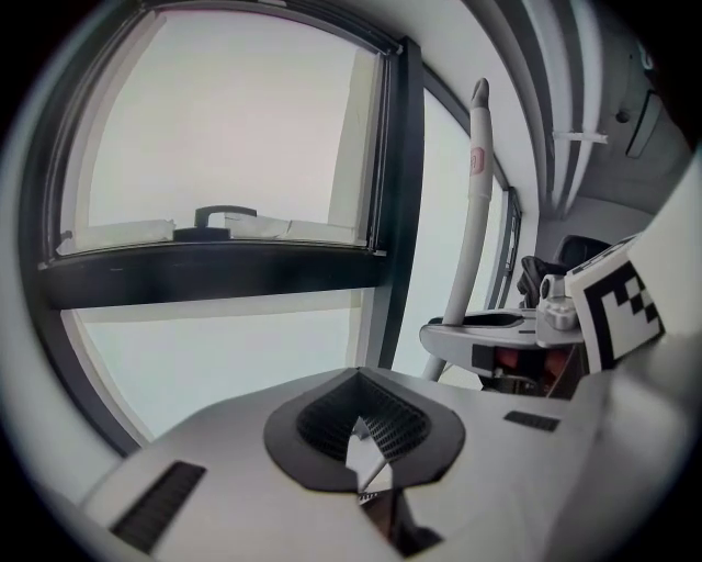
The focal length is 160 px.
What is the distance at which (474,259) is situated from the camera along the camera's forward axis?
5.03 inches

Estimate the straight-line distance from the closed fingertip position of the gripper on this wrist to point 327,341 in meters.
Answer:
0.41

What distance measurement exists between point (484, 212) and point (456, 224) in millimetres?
791

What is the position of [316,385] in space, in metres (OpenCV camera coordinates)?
(-0.020, 0.056, 0.080)

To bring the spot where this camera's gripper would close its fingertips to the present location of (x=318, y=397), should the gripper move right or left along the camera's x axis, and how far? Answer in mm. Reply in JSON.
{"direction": "left", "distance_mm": 24}

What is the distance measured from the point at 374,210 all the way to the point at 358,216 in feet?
0.22

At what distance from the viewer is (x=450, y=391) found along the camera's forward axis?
0.218ft

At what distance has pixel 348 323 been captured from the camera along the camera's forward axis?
515 millimetres

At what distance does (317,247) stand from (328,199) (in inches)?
5.89

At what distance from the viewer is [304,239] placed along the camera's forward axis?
1.267ft

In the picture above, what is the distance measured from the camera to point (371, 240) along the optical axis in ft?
1.36

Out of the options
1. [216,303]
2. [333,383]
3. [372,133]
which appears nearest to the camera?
[333,383]

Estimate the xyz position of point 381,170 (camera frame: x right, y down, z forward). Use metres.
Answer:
(0.070, -0.280, 0.366)

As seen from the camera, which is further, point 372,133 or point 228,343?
point 372,133

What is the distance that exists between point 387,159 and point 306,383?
0.47 metres

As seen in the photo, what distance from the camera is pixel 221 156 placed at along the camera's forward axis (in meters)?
0.24

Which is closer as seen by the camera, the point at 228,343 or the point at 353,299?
the point at 228,343

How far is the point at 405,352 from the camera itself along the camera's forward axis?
2.391ft

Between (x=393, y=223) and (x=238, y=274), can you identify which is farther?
(x=393, y=223)

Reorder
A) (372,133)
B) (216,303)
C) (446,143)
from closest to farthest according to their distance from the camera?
(216,303) < (372,133) < (446,143)

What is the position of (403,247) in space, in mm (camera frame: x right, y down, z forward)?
(129, -90, 412)

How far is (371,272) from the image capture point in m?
0.44

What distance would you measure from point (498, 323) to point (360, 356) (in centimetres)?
49.9

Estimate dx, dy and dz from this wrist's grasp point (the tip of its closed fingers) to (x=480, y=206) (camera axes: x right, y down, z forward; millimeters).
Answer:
(103, -119, 6)

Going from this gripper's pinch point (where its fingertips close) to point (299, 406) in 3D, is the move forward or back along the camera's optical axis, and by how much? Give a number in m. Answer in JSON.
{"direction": "back", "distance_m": 0.049}

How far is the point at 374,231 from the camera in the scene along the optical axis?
404 millimetres

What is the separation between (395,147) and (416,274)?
44.7 cm
